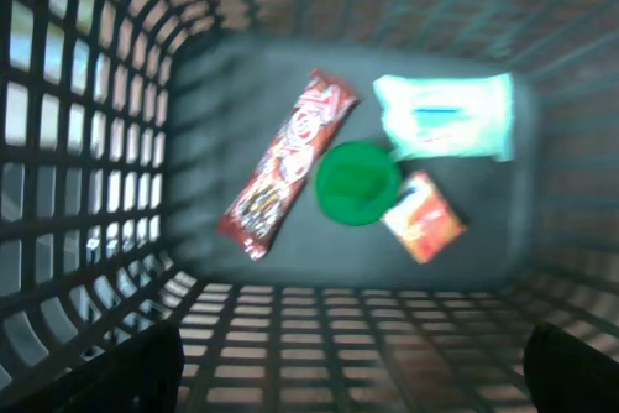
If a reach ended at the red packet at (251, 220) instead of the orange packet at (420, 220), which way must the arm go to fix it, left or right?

right

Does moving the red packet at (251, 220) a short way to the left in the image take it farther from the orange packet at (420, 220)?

yes

